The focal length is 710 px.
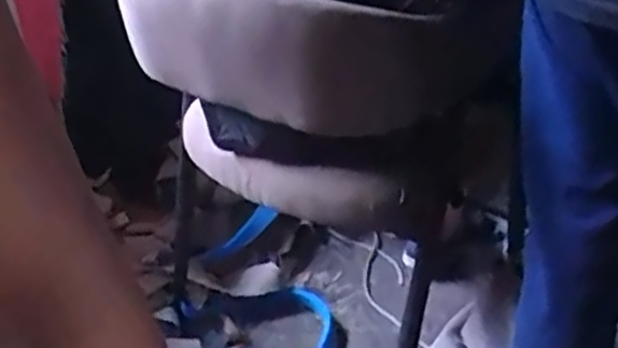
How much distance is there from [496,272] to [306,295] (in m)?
0.38

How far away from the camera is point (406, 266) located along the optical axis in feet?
5.06

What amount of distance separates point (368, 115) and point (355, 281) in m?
0.76

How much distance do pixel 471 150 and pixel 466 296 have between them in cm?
35.7

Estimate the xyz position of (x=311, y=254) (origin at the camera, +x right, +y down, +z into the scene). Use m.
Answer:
(0.006, 0.185, 1.641)

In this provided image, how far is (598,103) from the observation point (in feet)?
2.44

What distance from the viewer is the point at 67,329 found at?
0.893 feet

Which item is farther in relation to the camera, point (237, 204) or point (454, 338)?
point (237, 204)

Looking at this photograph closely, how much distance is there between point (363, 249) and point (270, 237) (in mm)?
321

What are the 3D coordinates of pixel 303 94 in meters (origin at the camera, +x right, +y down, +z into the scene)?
(-0.007, -0.098, 0.883)

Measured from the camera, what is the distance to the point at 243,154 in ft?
3.46

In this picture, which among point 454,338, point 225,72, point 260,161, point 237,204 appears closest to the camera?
point 225,72

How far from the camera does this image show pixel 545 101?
0.81 meters

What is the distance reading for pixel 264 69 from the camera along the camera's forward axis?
917 millimetres

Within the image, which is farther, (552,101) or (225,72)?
(225,72)

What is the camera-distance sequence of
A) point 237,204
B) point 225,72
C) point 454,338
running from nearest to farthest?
point 225,72, point 454,338, point 237,204

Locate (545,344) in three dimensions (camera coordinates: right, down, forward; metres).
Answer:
(0.320, 0.231, 0.984)

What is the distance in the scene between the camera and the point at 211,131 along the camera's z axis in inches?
42.26

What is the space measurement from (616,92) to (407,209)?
0.46 metres

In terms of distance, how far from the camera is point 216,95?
3.185 ft

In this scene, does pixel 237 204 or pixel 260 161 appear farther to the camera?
pixel 237 204

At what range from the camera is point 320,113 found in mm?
876

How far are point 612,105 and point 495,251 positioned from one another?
0.81 metres
